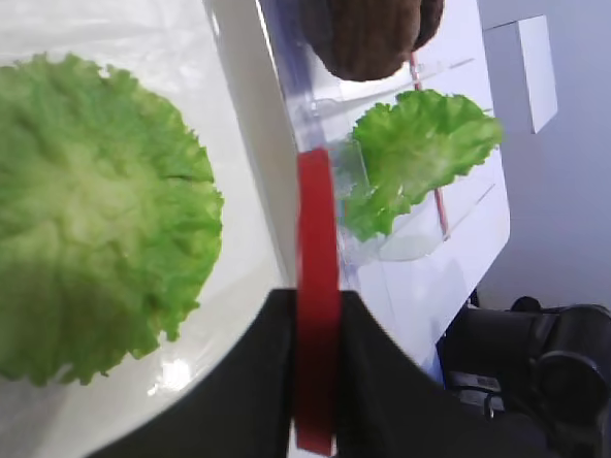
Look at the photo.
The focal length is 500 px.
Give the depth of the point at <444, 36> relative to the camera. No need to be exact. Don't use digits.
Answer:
four hundred eighty-one millimetres
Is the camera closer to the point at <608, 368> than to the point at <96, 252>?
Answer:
no
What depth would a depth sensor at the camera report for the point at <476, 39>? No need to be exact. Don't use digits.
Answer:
five hundred forty-six millimetres
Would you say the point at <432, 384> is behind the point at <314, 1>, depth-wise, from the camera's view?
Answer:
no
